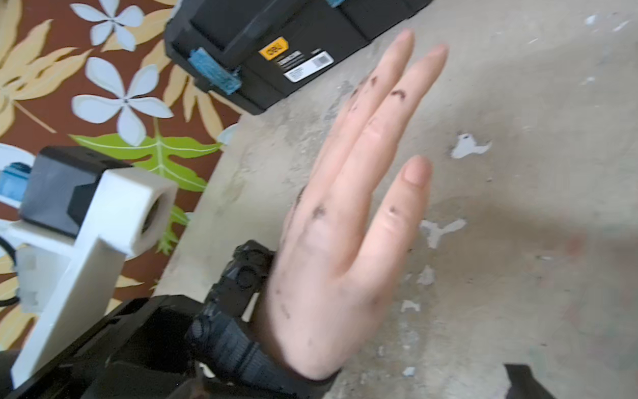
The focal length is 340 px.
How far does the camera sit from the spot at (616, 279)?
A: 0.222 meters B: 0.072 meters C: 0.105 meters D: 0.152 meters
D
How far does the camera sit from the spot at (597, 50)?
A: 0.947 meters B: 0.205 meters C: 0.341 meters D: 0.568 meters
B
How far does the camera sit from the spot at (469, 243)?
A: 0.487 meters B: 0.222 meters
B
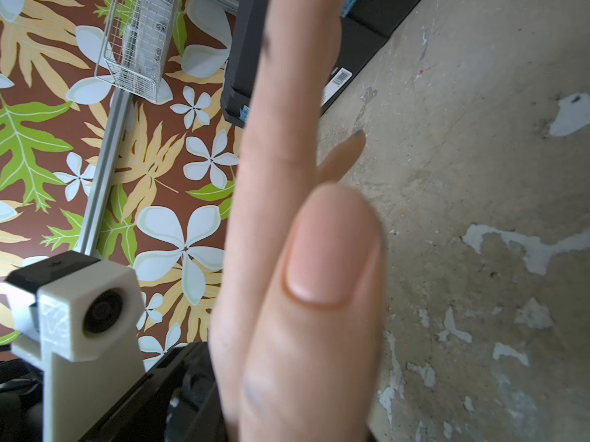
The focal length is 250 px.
How far does the camera sit from the spot at (125, 260)?
A: 0.599 meters B: 0.283 meters C: 0.134 meters D: 0.063 meters
A
How far does the camera sit from the spot at (185, 115)?
A: 1.187 meters B: 0.614 meters
B
How far does the camera sit from the spot at (433, 350)?
A: 0.047 meters B: 0.114 meters C: 0.073 meters D: 0.179 meters
D
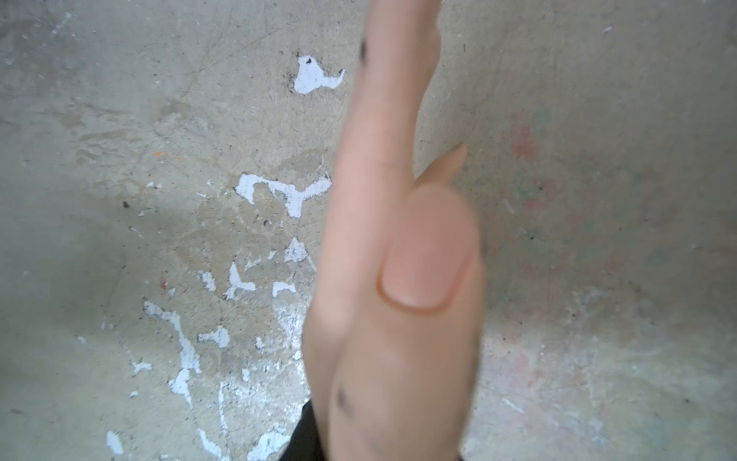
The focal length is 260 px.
How far does the camera sit from the spot at (232, 229)?
A: 0.071 meters B: 0.108 meters C: 0.166 meters
C
How far does the camera sit from the spot at (468, 163)?
A: 0.078 meters B: 0.141 meters
B
How far does the camera sit from the spot at (242, 120)?
A: 0.351 meters B: 0.075 meters C: 0.035 meters D: 0.163 meters
D
